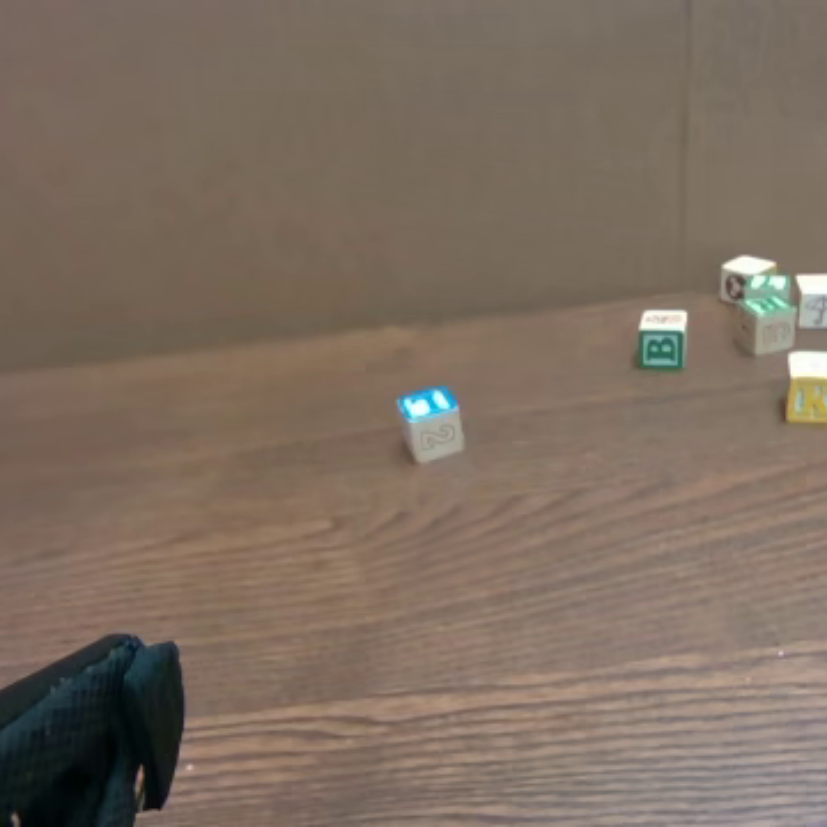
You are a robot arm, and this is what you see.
Horizontally, the green-faced cube at <662, 322> is offset from the gripper to the right.
Along the tool axis, the green-faced cube at <662, 322> sits beyond the tool tip by 0.410 metres.
